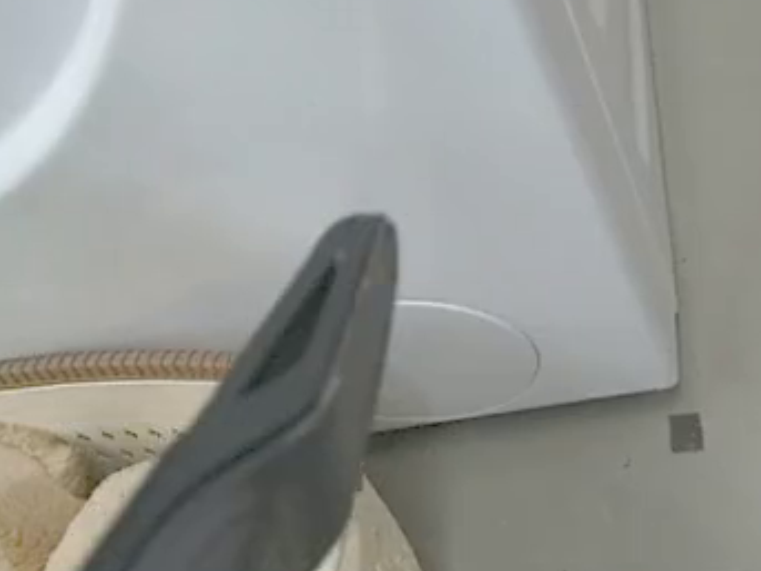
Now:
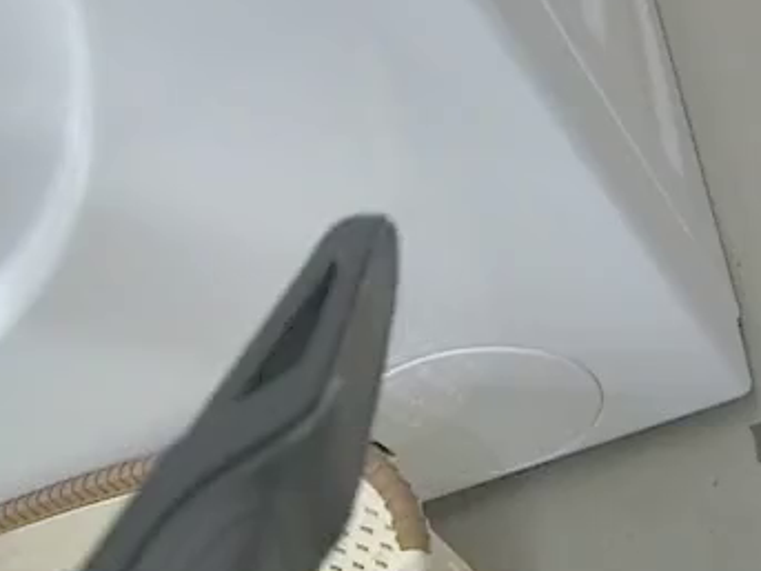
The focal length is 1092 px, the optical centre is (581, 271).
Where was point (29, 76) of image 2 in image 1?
out of view
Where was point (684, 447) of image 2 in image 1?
[603, 426]
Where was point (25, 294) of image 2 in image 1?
[7, 176]
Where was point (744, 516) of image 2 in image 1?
[649, 500]
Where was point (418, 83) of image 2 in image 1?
[436, 48]
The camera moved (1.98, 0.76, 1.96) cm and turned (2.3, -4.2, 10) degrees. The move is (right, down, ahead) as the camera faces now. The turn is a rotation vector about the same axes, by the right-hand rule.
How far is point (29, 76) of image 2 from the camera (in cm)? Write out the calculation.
In image 1: out of view, so can't triangulate
Estimated depth ≈ 35.0 cm
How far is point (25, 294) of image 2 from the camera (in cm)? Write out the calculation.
In image 1: (7, 176)
Lens distortion: small
Without the rotation = (7, 176) rotated by (-2.3, 4.2, -10) degrees = (102, 313)
Shift in x = 102 - 25 = 77 px
Pixels from centre = 102 - 581 = -479 px
Depth = (focal length × move right - pixels from centre × move ahead) / shift = (1092 × 1.98 - (-479) × 1.96) / 77 = (2162.16 - (-938.84)) / 77 = 3101 / 77 = 40.3 cm
